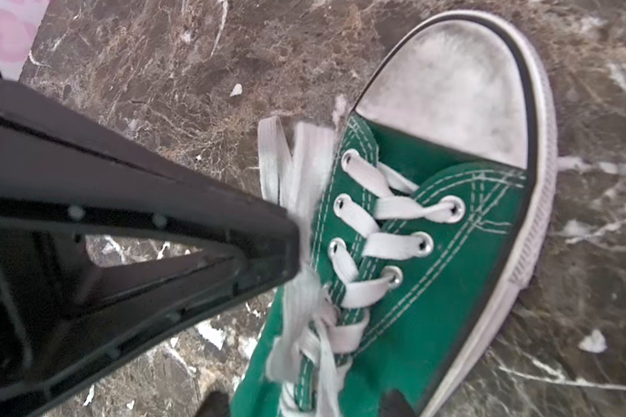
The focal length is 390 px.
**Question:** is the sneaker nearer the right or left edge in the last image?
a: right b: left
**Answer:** a

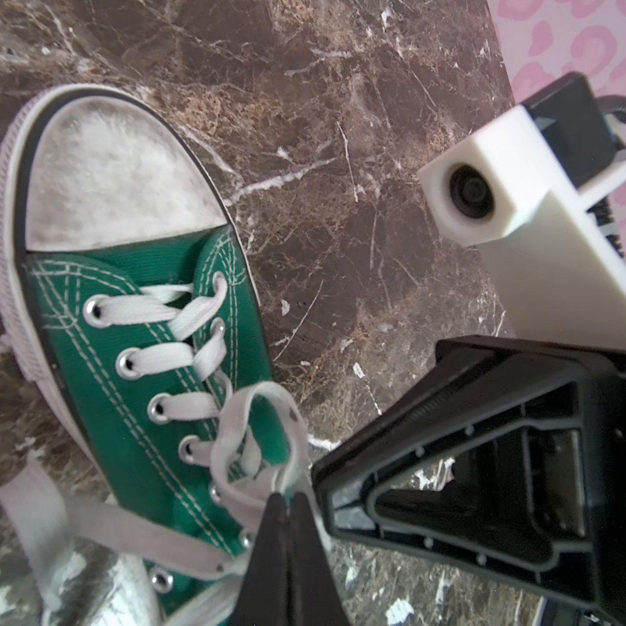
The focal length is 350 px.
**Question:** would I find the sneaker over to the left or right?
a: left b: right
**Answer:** a

